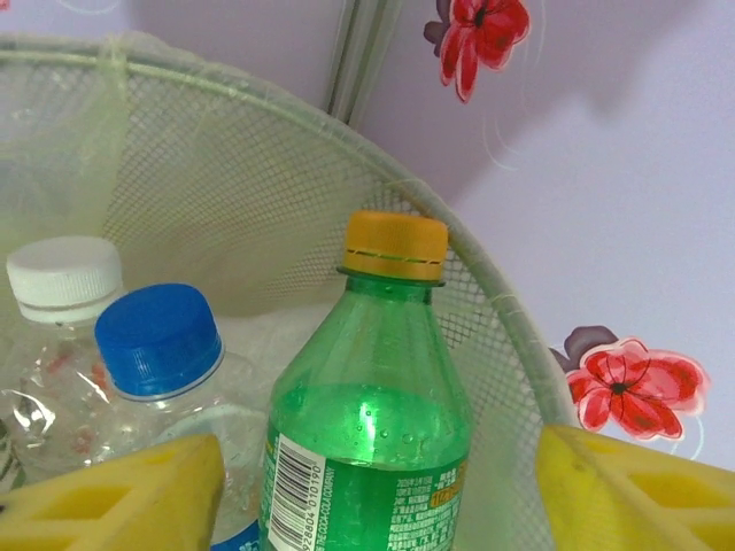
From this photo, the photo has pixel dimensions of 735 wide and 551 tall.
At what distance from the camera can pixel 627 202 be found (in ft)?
0.857

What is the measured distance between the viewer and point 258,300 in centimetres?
22.4

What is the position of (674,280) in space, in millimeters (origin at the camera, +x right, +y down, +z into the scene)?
(173, 3, 252)

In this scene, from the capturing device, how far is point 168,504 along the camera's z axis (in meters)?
0.072

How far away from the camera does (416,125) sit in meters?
0.408

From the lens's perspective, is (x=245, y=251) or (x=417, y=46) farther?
(x=417, y=46)

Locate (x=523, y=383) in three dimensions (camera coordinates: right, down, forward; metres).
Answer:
(0.045, 0.032, 0.131)

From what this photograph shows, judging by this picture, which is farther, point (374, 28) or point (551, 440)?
point (374, 28)

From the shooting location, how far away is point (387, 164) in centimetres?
14.6

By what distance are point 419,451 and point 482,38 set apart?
29.6 centimetres

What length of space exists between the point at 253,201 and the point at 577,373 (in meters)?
0.283

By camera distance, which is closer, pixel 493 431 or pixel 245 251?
pixel 493 431

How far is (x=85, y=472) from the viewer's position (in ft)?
0.242

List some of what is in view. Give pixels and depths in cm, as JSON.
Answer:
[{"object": "green bottle", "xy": [368, 425], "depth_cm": 11.4}]

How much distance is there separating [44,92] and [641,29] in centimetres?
26.1

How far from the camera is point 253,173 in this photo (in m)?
0.166

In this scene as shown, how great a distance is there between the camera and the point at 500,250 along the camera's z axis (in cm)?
37.2

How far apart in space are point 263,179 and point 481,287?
89 mm
